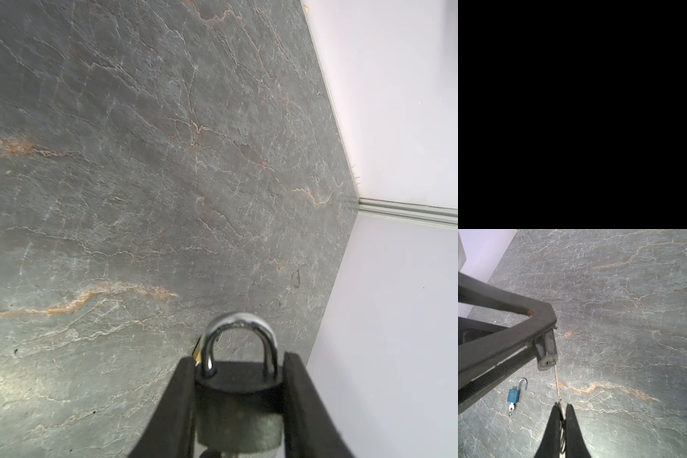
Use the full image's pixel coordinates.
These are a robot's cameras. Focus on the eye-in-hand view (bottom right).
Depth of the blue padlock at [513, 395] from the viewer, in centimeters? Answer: 27.4 centimeters
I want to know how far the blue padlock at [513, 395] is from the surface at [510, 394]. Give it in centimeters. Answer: 0.8 centimeters
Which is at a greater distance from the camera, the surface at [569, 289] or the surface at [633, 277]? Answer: the surface at [569, 289]
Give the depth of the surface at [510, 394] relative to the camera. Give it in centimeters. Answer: 27.6 centimeters
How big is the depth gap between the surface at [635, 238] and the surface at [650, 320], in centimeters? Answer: 6.1 centimeters
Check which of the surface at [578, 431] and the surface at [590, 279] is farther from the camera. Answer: the surface at [590, 279]
